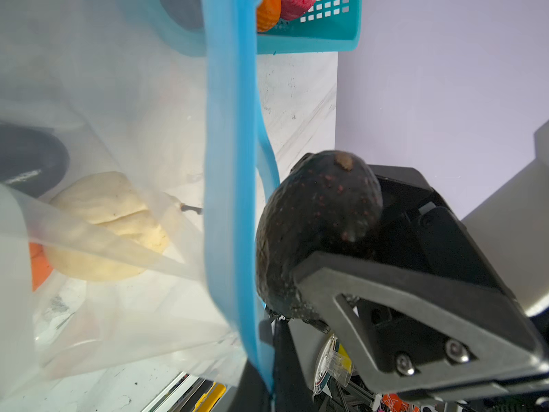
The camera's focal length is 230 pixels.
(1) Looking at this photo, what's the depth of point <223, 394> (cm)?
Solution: Maybe 40cm.
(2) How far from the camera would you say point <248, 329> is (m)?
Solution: 0.08m, roughly.
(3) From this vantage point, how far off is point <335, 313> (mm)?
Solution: Maybe 92mm.
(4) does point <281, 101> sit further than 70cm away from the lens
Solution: no
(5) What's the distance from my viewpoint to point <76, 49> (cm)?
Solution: Depth: 19cm.
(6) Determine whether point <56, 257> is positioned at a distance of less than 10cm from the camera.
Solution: no
